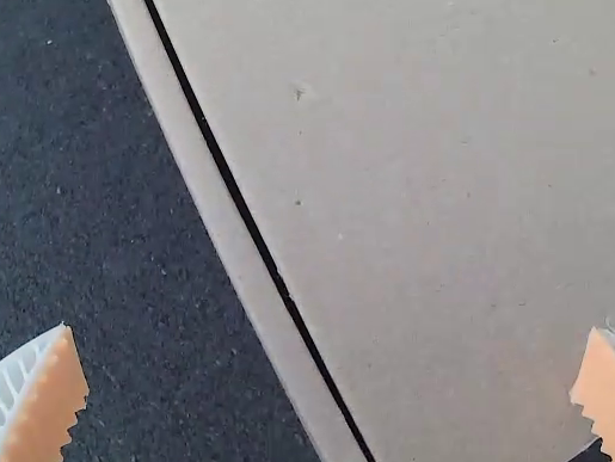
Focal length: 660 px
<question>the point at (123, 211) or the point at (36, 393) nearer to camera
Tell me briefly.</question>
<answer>The point at (36, 393) is closest.</answer>
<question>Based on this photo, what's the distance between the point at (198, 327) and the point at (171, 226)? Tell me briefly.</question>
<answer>Estimated: 3.2 cm.</answer>
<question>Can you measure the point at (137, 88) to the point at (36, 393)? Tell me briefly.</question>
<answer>Around 12.4 cm, point to point.</answer>
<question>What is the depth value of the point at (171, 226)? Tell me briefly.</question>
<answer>Close to 19.6 cm.</answer>
